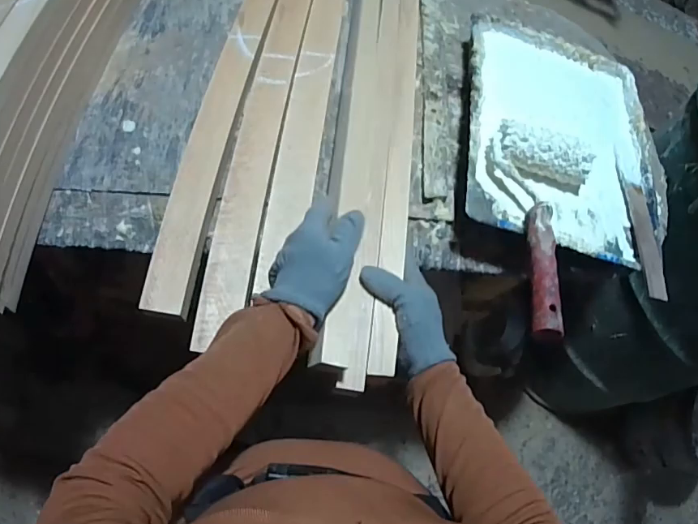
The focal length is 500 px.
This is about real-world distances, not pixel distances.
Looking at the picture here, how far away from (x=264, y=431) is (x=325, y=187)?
0.876 m

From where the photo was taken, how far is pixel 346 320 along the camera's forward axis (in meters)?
0.441

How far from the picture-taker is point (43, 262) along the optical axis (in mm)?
1004

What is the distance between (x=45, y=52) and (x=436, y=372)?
1.744 feet

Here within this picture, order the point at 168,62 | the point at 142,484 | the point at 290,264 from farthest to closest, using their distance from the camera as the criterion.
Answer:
the point at 168,62 > the point at 290,264 > the point at 142,484

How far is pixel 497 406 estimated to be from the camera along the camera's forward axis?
135.9 centimetres

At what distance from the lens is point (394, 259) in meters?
0.488

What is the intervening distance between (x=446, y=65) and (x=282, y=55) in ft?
0.778

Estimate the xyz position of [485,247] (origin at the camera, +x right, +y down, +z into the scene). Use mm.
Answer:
(160, -18, 570)

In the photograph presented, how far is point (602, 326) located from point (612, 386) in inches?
8.19

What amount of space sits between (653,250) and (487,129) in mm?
256

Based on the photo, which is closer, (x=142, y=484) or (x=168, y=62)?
(x=142, y=484)

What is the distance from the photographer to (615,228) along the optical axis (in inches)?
22.00

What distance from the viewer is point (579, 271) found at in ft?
1.913

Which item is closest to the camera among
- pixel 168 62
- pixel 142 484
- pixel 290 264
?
pixel 142 484

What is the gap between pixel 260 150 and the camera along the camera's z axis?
539 millimetres

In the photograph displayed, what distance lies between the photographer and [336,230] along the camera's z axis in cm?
44.2

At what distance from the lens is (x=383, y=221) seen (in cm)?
50.5

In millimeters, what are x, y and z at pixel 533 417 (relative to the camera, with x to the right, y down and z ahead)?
(563, 461, 1381)

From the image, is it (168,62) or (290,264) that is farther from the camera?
(168,62)

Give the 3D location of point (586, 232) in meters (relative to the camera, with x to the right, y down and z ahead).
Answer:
(0.282, -0.038, 0.543)

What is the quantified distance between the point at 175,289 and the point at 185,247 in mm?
46
